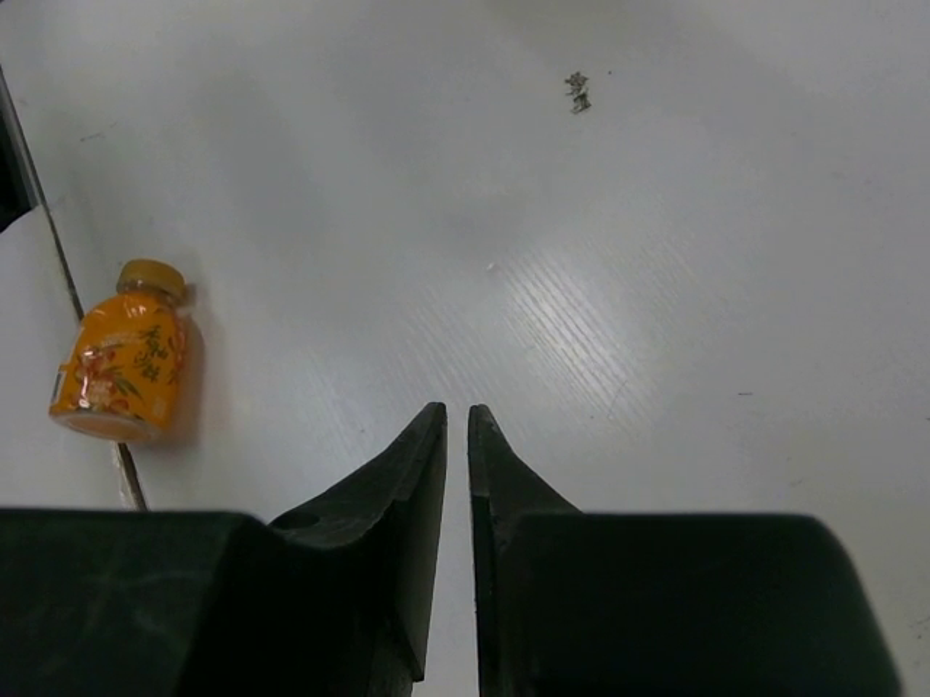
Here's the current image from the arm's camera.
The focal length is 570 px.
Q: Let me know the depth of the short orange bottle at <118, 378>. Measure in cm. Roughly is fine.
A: 34 centimeters
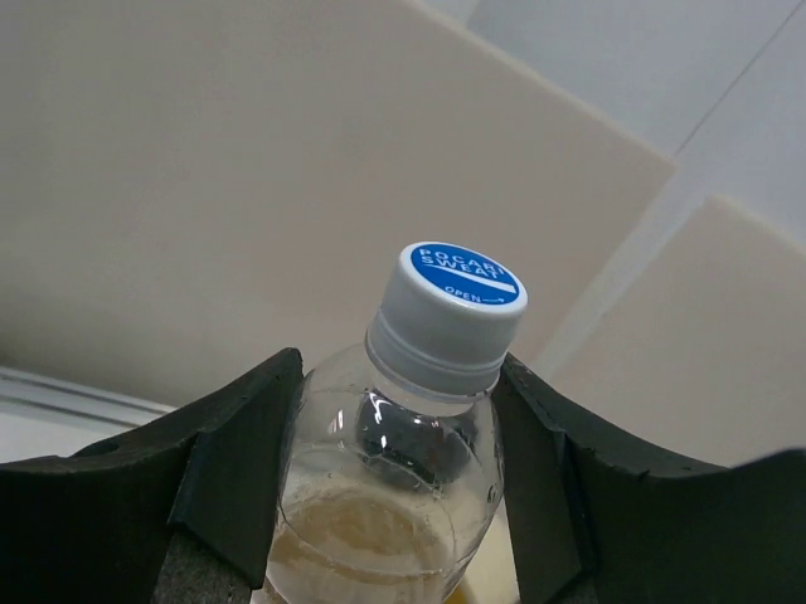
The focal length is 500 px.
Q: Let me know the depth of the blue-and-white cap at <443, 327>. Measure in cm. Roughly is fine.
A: 10 centimeters
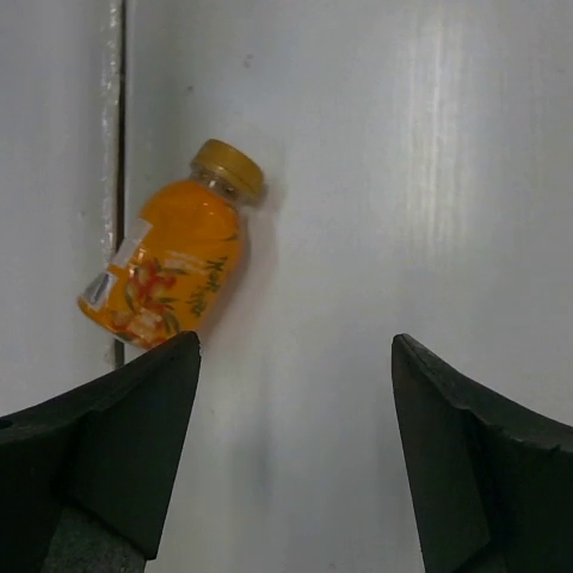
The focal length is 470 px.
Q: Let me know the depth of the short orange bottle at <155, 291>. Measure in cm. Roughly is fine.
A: 24 centimeters
